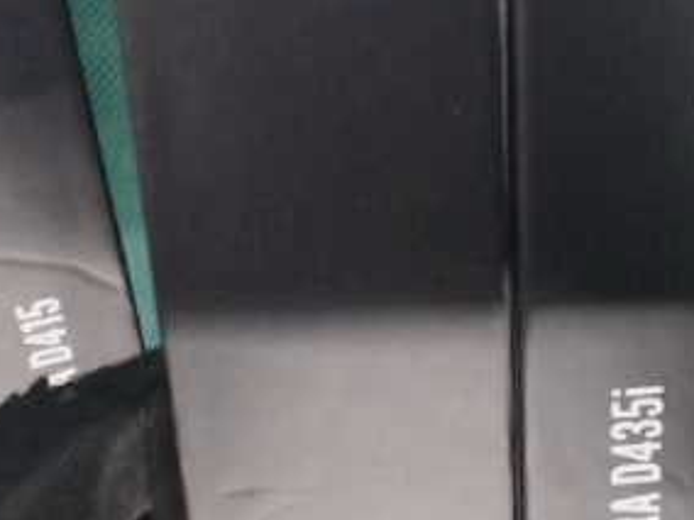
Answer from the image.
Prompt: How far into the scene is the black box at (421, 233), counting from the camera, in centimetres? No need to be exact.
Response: The black box at (421, 233) sits about 13 centimetres away.

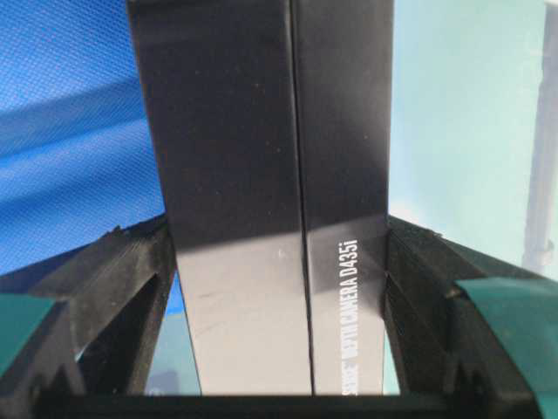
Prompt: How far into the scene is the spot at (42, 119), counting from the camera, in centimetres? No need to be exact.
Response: The spot at (42, 119) sits about 19 centimetres away.

